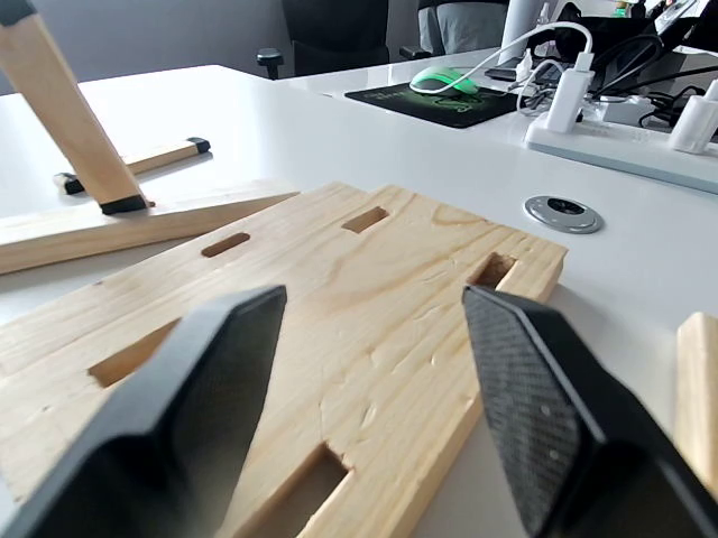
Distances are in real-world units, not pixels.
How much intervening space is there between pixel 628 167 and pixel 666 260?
0.589 ft

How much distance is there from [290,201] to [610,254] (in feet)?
0.73

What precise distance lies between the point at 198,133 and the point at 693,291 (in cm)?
47.3

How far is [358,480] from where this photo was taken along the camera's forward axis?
10.0 centimetres

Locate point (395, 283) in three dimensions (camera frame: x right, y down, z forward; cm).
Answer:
(1.5, 0.0, 16.8)

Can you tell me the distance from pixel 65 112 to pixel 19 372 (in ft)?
0.47

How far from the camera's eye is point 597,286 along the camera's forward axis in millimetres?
208

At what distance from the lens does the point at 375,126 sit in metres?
0.45

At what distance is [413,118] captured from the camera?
496 millimetres

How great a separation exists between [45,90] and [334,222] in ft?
0.54

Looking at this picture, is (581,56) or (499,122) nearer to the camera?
(581,56)

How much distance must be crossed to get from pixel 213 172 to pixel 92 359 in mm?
236

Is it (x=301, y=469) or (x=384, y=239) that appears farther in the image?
(x=384, y=239)

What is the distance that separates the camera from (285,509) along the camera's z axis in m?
0.10

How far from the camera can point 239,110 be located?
471 millimetres

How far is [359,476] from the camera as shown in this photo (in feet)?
0.33

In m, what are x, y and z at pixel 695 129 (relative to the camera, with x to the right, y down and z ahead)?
(0.322, -0.151, 0.327)

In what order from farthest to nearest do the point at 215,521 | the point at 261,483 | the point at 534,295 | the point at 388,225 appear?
the point at 388,225
the point at 534,295
the point at 261,483
the point at 215,521

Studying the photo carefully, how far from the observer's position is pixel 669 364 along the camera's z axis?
0.17 meters

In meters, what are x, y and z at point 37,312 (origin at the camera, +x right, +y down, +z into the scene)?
(-0.142, 0.012, 0.146)

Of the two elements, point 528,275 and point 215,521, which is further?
point 528,275

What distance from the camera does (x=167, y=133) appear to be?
39.1cm

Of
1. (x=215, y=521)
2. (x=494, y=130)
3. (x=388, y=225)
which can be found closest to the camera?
(x=215, y=521)
